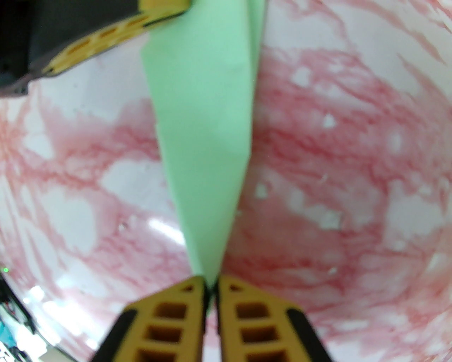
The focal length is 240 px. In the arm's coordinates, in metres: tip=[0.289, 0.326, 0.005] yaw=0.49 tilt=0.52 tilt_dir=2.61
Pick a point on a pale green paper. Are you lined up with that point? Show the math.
Pale green paper: pixel (200, 59)
Where the gripper would land: (222, 282)
Error right in the picture ≈ -0.006 m
Error up in the picture ≈ 0.094 m
Picture right, in the arm's axes = (cos(yaw), sin(yaw)) = (cos(0.49), sin(0.49)) = (0.882, 0.471)
Picture up, in the arm's axes = (-sin(yaw), cos(yaw)) = (-0.471, 0.882)
Move = error right × picture right + error up × picture up = -0.006 × (0.882, 0.471) + 0.094 × (-0.471, 0.882) = (-0.050, 0.080) m
Goal = tip + move = (0.289, 0.326) + (-0.050, 0.080) = (0.239, 0.406) m
Distance to move = √((-0.050)² + 0.080²) = 0.094 m
Lined up (within 0.02 m)? 0.094 ≥ 0.02, so no
